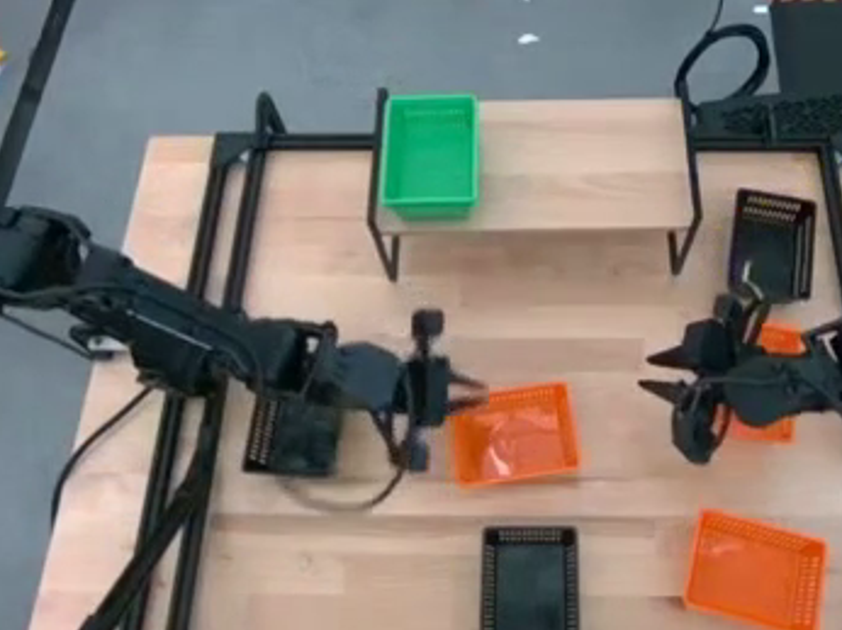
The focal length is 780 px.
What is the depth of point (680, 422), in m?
0.76
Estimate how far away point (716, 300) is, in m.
0.84
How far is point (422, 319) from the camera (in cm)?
87.6
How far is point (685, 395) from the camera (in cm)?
79.8
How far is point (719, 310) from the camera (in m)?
0.83
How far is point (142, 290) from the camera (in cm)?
70.5
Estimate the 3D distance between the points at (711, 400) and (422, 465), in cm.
31.9
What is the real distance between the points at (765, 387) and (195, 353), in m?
0.65
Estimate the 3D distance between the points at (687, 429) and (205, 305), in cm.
48.0
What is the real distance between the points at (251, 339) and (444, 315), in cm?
20.6
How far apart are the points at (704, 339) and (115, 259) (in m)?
0.55
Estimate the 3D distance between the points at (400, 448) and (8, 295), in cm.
40.7
